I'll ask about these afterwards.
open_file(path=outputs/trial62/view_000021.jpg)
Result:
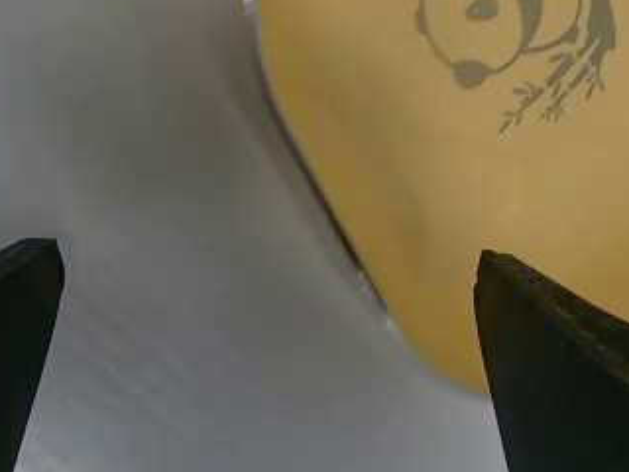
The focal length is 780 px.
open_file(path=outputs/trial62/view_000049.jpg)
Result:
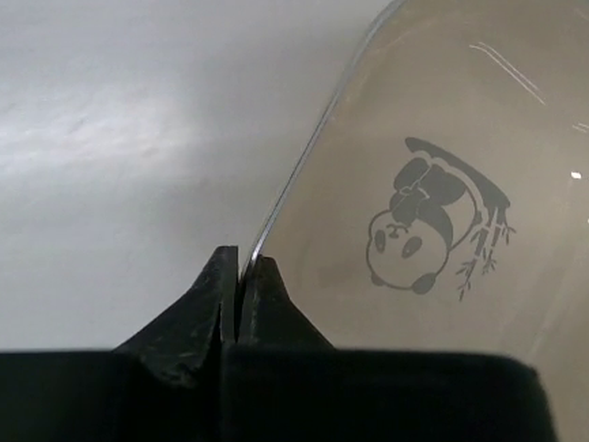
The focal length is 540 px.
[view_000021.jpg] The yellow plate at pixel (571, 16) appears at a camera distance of 19 cm.
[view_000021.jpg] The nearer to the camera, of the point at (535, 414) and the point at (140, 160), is the point at (535, 414).
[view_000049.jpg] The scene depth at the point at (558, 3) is 20 cm.
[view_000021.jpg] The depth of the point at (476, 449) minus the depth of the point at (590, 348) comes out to 13 cm.
